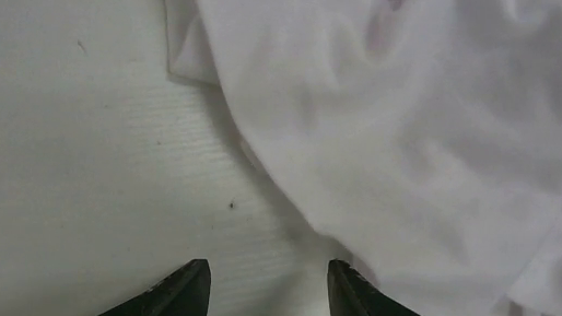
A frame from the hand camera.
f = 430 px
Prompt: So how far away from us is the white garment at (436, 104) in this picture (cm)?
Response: around 16.0 centimetres

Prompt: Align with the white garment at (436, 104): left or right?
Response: right

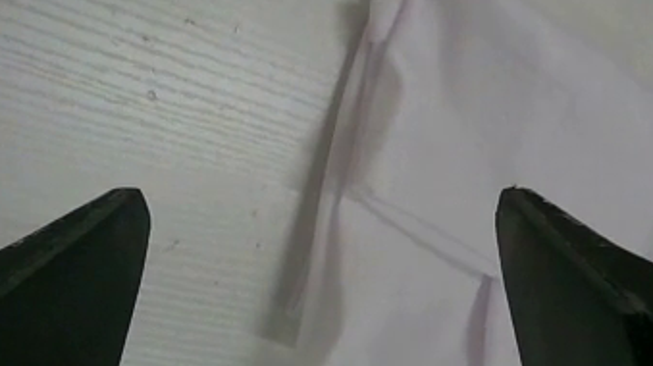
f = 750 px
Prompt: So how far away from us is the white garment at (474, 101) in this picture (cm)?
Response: around 28.5 centimetres

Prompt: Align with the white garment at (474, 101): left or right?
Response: right

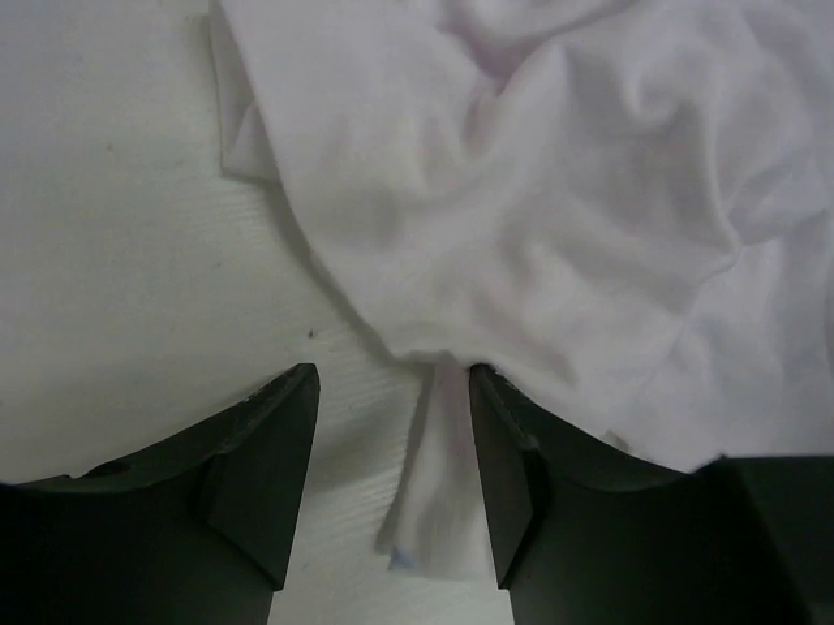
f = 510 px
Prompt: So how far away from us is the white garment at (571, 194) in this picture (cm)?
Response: around 15.7 centimetres

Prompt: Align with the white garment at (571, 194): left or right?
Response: right

